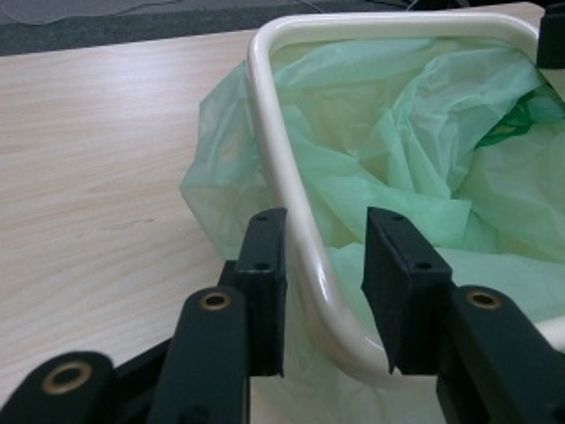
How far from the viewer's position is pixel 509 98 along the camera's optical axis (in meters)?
0.192

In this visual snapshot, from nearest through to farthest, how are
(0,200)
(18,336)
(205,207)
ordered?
(205,207)
(18,336)
(0,200)

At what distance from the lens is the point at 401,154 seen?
0.190 metres

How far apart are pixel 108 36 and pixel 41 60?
1148mm

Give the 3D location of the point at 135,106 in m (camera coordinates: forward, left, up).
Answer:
(0.340, 0.130, 0.093)

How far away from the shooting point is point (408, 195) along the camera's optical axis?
0.622 ft

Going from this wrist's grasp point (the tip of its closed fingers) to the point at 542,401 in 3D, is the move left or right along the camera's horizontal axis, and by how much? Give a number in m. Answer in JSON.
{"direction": "right", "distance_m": 0.019}

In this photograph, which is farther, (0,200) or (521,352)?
(0,200)

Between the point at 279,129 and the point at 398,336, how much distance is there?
0.300 feet

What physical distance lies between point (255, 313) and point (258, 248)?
0.015 metres

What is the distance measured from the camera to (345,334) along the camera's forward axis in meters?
0.094

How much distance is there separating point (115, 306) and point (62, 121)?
0.172 meters

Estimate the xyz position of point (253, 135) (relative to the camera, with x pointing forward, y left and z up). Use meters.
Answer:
(0.160, 0.012, 0.032)

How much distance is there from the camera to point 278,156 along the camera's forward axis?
13.4 centimetres

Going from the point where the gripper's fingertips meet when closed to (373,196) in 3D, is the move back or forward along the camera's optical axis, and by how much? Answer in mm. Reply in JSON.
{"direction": "forward", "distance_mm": 80}

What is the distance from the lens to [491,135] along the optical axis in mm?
203

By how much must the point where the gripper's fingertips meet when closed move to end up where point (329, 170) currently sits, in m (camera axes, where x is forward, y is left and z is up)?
(0.076, -0.009, 0.027)

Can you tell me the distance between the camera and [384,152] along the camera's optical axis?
0.636 ft

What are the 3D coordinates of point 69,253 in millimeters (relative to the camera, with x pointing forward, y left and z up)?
(263, 144, -28)

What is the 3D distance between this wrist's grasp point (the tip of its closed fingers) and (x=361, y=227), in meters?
0.081

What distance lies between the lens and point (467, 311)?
64 millimetres

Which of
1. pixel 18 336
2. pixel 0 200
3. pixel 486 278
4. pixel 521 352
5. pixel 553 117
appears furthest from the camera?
pixel 0 200

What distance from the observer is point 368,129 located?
20.5cm

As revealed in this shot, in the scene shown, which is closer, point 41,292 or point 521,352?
point 521,352

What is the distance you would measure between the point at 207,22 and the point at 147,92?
126.3 centimetres

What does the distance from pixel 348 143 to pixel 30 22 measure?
60.91 inches

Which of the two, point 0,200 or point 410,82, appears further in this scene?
point 0,200
